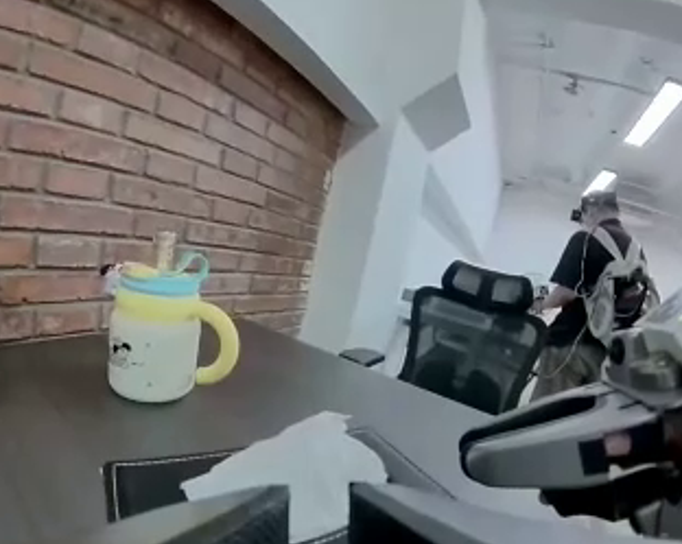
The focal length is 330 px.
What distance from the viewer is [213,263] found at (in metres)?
0.77

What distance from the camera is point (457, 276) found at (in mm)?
1330

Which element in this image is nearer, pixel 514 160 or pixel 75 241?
pixel 75 241

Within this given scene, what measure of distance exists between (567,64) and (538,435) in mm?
3703

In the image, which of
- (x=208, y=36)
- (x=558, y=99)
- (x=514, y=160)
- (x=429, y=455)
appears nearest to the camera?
(x=429, y=455)

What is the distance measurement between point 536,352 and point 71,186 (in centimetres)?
140.8

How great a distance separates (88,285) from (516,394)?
4.274ft

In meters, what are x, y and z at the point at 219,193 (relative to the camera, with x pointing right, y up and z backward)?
(-0.279, 0.189, -0.745)

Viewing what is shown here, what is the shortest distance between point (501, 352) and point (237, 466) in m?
1.20

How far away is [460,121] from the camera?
1.28 m

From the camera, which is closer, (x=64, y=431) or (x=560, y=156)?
(x=64, y=431)

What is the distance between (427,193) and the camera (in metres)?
2.04

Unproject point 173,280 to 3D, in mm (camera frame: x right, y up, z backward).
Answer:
(-201, -6, -372)

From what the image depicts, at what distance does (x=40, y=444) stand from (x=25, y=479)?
0.05m

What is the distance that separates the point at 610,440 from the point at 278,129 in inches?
36.66

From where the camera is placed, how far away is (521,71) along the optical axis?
2909 mm

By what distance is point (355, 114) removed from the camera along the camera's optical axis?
1.05m

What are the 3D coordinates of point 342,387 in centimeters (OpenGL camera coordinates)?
(0.3, -20.6, -56.2)

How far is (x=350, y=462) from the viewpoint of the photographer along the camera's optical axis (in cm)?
18.6

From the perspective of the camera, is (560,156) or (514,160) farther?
(514,160)

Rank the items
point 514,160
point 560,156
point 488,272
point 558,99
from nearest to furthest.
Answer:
point 488,272 < point 558,99 < point 560,156 < point 514,160

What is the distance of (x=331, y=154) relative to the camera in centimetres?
113.0

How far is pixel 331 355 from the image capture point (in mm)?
734
